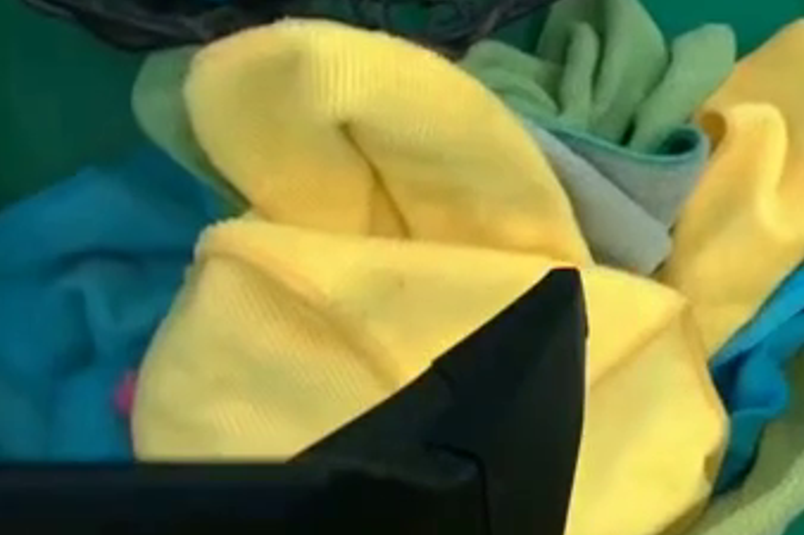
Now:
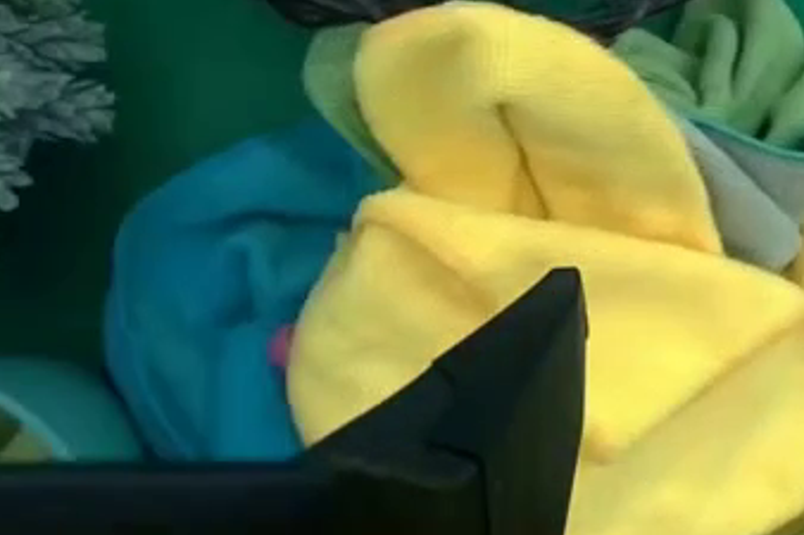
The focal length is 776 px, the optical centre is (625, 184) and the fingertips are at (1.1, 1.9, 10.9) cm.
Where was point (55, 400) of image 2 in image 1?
out of view
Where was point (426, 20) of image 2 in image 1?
[259, 40]
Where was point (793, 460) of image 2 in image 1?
[678, 457]
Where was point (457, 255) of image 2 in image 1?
[310, 282]
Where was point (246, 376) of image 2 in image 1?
[86, 426]
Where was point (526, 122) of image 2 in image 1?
[376, 140]
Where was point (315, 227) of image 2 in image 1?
[158, 262]
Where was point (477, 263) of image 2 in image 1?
[331, 289]
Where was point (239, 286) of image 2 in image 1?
[76, 330]
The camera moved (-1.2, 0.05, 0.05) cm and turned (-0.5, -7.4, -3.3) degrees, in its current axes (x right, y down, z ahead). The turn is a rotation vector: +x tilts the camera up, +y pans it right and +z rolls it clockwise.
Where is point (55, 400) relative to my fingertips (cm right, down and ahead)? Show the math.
Match in image 1: out of view, so can't triangulate
Depth ≈ 20.2 cm
Right of the camera ≈ -15.0 cm
Down from the camera ≈ 5.7 cm
Offset = (right, down, depth) - fingertips = (-15.0, 5.7, 20.2) - (1.1, 1.9, 10.9) = (-16.1, 3.8, 9.3) cm
Is that point where the fingertips would close? no
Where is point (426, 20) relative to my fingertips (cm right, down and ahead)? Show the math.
Match in image 1: (259, 40)
Lens distortion: small
Corrected for the turn = (259, 40) rotated by (0.5, 7.4, 3.3) degrees = (383, 23)
Disparity in x = 383 - 426 = -43 px
Pixels from centre = 383 - 625 = -242 px
Depth = (focal length · move right - pixels from centre · move ahead) / disparity = (776 · (-1.2) - (-242) · 0.05) / (-43) = (-931.2 - (-12.1)) / (-43) = -919.1 / (-43) = 21.4 cm
Right of the camera = (x - centre x) · depth / focal length = (426 - 625) · 21.4 / 776 = -5.5 cm
Down from the camera = (y - centre y) · depth / focal length = (20 - 184) · 21.4 / 776 = -4.5 cm
Offset = (right, down, depth) - fingertips = (-5.5, -4.5, 21.4) - (1.1, 1.9, 10.9) = (-6.6, -6.4, 10.5) cm
Is that point where the fingertips would close? no
